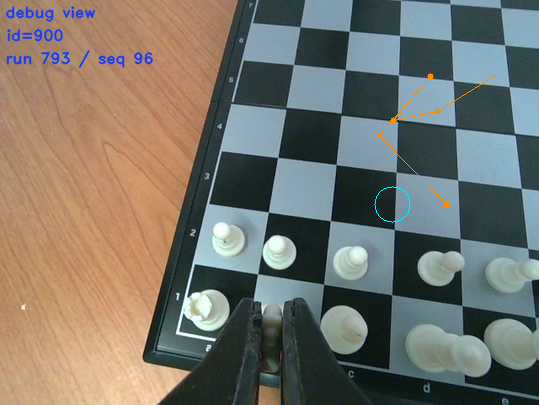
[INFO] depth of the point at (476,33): 205 millimetres
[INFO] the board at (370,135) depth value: 181 millimetres
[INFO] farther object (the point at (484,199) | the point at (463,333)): the point at (484,199)
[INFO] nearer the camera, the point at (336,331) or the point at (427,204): the point at (336,331)
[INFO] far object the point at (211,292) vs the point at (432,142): the point at (432,142)
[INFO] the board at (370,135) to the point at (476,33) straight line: 104 millimetres
